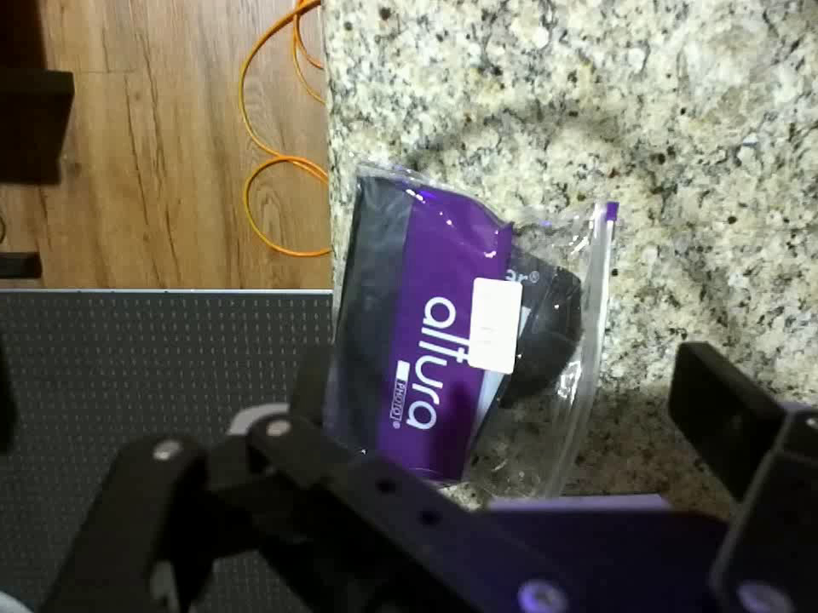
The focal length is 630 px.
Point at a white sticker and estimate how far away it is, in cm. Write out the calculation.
Location: (496, 326)
Opposite edges: (490, 370), (498, 279)
Size in pixels = √((498 − 490)² + (370 − 279)²) = 91 px
Actual size ≈ 5.1 cm
Depth = focal length × actual size ÷ size in pixels = 630 × 5.1 ÷ 91 = 35.3 cm
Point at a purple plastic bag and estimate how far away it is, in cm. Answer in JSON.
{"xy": [449, 340], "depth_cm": 35.1}
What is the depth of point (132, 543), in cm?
8.5
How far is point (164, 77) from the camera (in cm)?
115.9
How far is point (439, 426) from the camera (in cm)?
36.7
